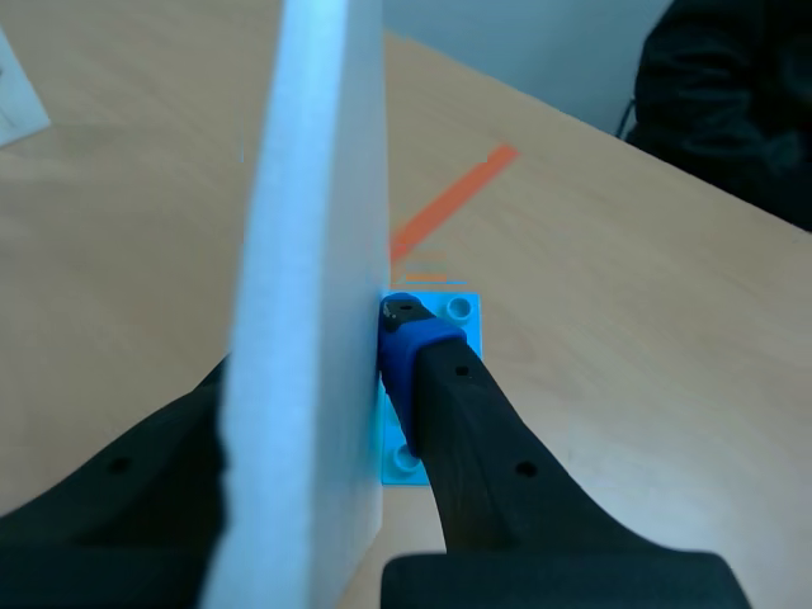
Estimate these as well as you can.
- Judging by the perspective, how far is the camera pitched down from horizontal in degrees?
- 53°.
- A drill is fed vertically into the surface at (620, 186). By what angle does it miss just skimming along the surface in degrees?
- 90°.
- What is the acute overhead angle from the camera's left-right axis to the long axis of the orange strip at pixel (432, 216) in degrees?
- 52°.
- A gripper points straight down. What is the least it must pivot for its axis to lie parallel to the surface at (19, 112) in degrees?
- 1°.
